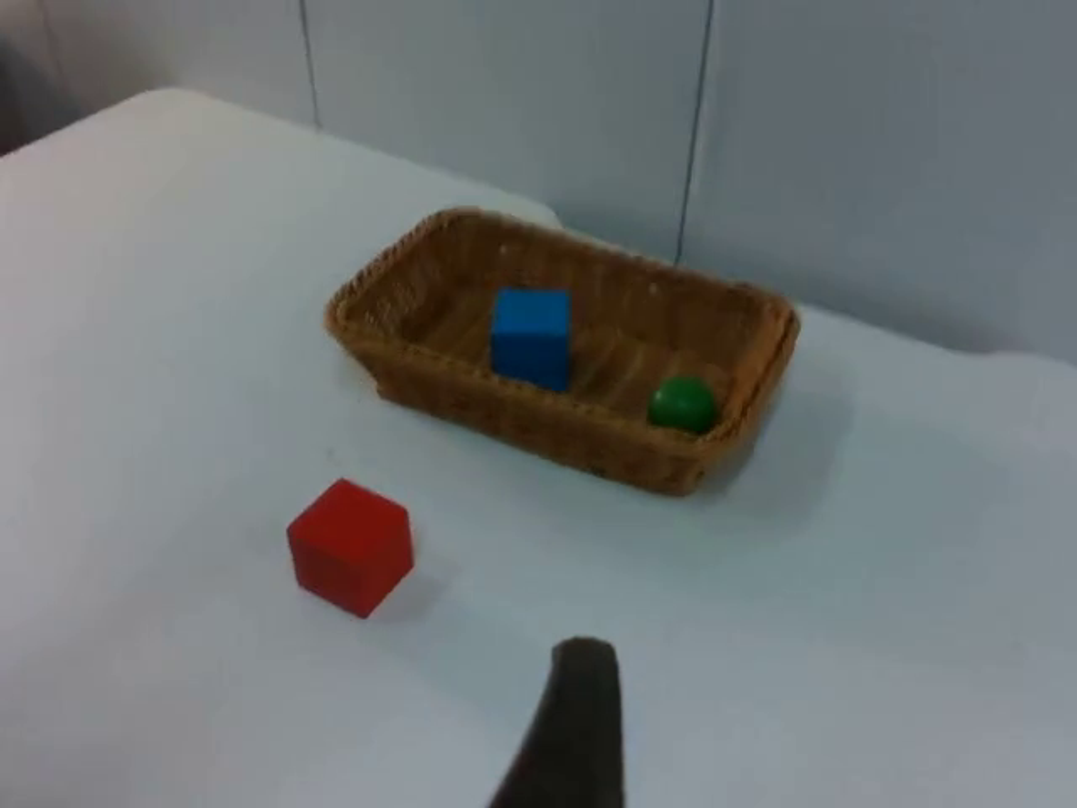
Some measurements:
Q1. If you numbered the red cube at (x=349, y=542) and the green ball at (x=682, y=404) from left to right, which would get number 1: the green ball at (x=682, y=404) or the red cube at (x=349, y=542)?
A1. the red cube

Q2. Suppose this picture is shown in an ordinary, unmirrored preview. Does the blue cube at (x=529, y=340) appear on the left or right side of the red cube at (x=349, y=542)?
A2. right

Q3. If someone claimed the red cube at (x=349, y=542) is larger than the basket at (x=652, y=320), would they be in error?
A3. yes

